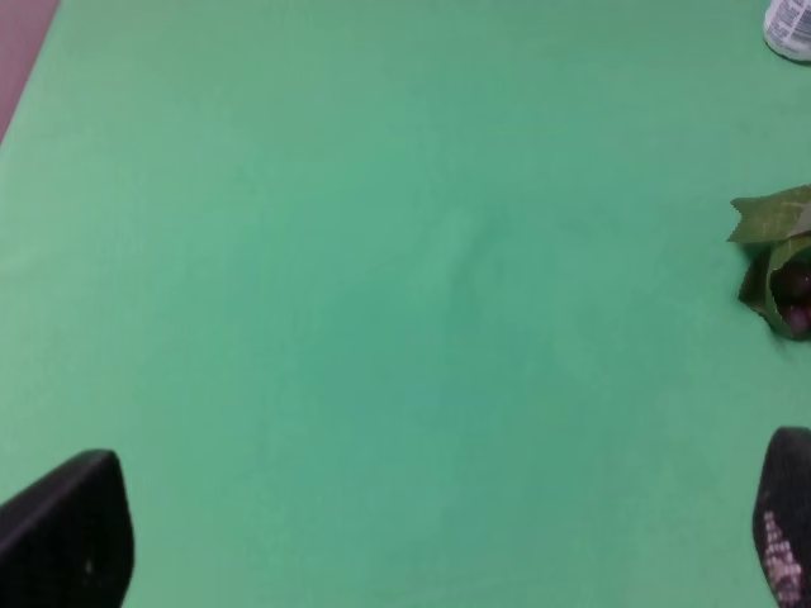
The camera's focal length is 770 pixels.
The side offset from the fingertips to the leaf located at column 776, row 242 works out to 17.8 cm to the right.
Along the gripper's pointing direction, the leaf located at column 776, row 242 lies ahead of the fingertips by 26.1 cm.
